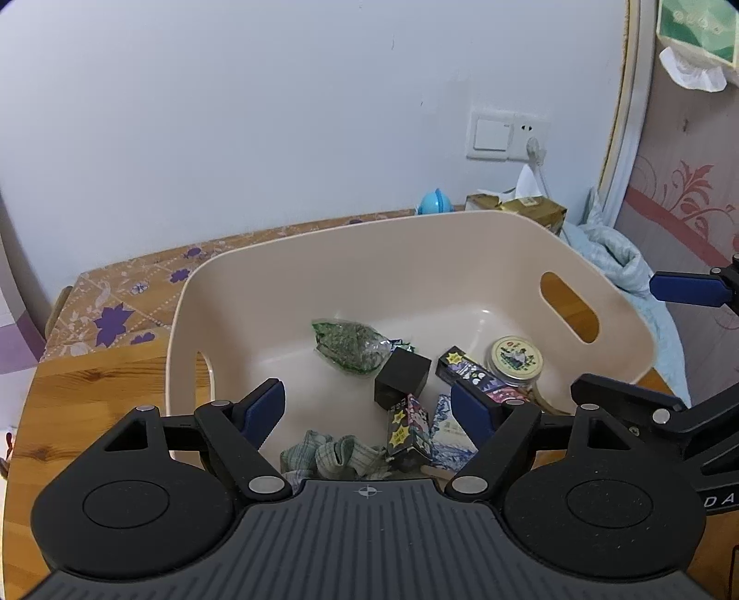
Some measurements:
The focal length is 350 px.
The camera defines the axes x right, y down, z forward. What's the position of the yellow lid relative to it in cm?
[13.2, 5.0, 28.6]
